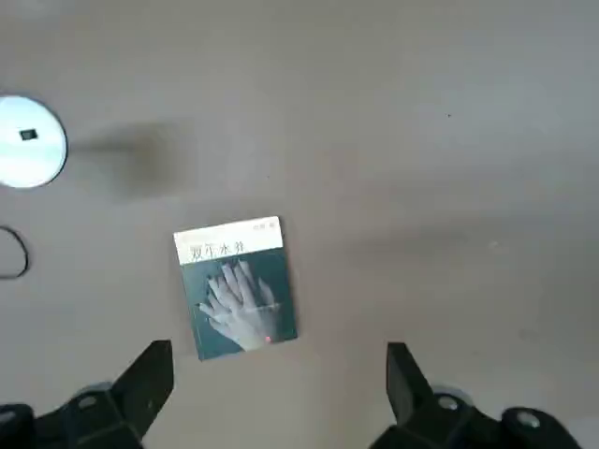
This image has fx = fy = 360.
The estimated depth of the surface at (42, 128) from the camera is 55.1 cm.
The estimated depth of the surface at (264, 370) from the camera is 63.6 cm.
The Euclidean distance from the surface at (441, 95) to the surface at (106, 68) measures 51.8 cm.
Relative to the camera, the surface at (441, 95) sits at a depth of 56.1 cm.
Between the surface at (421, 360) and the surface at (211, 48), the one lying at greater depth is the surface at (421, 360).
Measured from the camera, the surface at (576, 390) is 64.2 cm away.
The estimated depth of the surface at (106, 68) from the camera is 55.2 cm.
